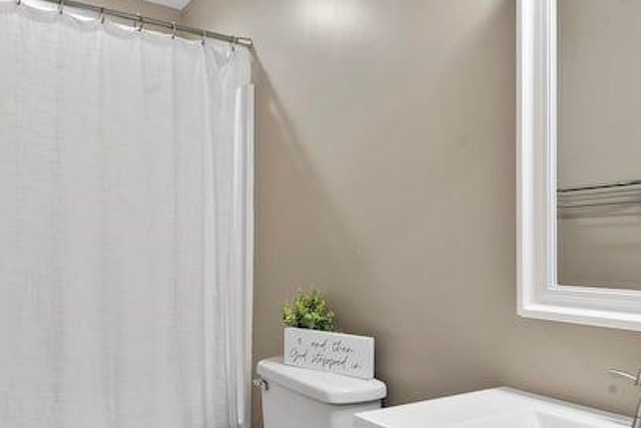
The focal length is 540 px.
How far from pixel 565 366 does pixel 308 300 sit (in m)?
0.83

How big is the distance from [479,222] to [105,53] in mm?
1402

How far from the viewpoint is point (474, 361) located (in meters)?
1.39

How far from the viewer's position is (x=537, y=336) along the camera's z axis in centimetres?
125

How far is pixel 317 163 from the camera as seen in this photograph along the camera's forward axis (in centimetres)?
195

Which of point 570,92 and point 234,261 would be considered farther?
point 234,261

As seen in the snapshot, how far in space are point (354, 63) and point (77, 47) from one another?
97cm

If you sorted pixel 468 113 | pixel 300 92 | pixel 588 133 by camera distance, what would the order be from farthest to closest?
pixel 300 92 > pixel 468 113 > pixel 588 133

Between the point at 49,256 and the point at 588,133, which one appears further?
the point at 49,256

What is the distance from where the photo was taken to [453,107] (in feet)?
4.82

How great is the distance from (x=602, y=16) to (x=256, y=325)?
5.16 ft

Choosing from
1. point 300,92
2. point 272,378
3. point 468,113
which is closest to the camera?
point 468,113

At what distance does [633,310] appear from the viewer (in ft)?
3.60

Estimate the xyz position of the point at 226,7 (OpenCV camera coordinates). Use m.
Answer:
(-0.43, -0.95, 2.49)

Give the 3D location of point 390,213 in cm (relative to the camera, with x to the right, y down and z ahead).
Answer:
(20, 0, 164)

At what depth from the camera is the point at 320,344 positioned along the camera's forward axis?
5.54 ft

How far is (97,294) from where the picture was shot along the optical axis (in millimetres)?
1826

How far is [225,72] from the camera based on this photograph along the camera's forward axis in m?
2.22

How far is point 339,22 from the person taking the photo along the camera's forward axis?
1859 mm

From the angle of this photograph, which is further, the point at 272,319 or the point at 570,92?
the point at 272,319

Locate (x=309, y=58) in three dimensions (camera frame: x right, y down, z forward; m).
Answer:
(-0.05, -0.56, 1.99)

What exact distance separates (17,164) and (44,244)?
278mm

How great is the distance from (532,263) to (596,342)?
0.66 ft
